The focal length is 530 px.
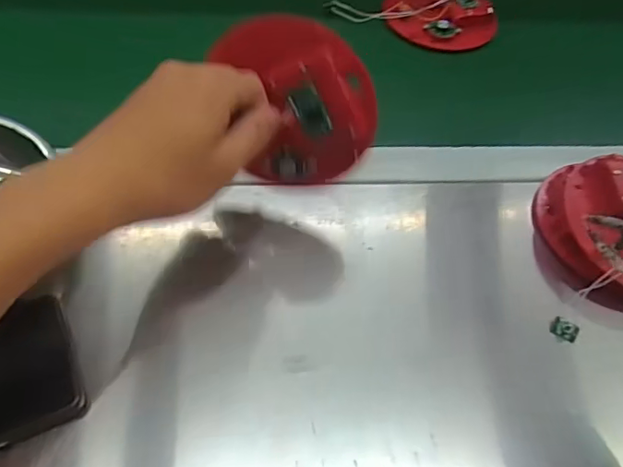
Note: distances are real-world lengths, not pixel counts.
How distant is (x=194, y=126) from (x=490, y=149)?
0.289m

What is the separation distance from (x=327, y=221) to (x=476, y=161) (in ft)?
0.507

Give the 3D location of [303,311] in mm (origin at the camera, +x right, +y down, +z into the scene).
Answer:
(-8, 71, 489)

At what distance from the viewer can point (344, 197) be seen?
1.367 ft

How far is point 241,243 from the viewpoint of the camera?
490 millimetres

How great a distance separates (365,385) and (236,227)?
18.4 centimetres

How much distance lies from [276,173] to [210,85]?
106 millimetres

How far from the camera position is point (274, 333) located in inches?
19.21

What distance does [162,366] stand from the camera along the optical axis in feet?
1.518

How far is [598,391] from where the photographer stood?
0.419 meters

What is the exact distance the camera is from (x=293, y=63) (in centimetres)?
32.5

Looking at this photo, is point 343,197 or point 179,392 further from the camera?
point 179,392

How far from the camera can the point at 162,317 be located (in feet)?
1.537

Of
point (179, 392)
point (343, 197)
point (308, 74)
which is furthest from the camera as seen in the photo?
point (179, 392)

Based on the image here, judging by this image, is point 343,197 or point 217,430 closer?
point 343,197

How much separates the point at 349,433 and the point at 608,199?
0.282 m

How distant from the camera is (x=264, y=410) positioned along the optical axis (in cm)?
47.6

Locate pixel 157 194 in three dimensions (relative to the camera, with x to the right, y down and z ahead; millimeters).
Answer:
(-80, -20, 272)

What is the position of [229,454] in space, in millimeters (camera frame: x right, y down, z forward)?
(-71, 188, 462)

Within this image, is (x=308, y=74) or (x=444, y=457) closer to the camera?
(x=308, y=74)

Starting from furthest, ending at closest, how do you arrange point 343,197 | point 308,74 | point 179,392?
point 179,392 > point 343,197 > point 308,74

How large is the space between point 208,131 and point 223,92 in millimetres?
25

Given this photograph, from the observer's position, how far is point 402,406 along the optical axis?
1.562ft
